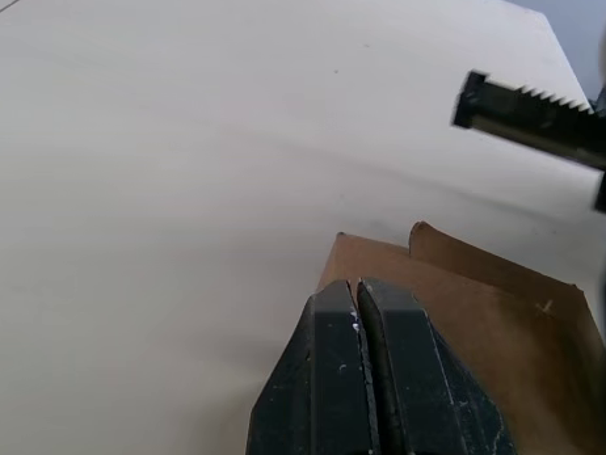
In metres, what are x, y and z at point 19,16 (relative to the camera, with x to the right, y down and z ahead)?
(-0.158, -0.117, 0.291)

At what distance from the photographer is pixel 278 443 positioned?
59 mm

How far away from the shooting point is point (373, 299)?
0.078m

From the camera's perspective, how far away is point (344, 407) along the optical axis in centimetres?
6.1

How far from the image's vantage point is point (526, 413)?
0.100 meters

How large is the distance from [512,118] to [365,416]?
97mm

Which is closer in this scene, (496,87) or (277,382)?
(277,382)

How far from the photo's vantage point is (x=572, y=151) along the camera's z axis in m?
0.128

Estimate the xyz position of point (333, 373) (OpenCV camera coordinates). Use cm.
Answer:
(0.4, 1.8, 6.5)

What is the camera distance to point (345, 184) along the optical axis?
24.1cm

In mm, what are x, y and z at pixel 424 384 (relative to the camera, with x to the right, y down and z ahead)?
(15, 19, 62)

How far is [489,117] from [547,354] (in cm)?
5.9

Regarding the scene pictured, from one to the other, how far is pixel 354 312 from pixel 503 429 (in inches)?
1.00

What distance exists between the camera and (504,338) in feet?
0.376

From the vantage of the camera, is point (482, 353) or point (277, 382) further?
point (482, 353)

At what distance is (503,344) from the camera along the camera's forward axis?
113 millimetres

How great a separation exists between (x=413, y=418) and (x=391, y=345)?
0.036ft

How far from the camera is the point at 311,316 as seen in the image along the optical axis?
0.077 m

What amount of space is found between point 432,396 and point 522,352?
61 millimetres
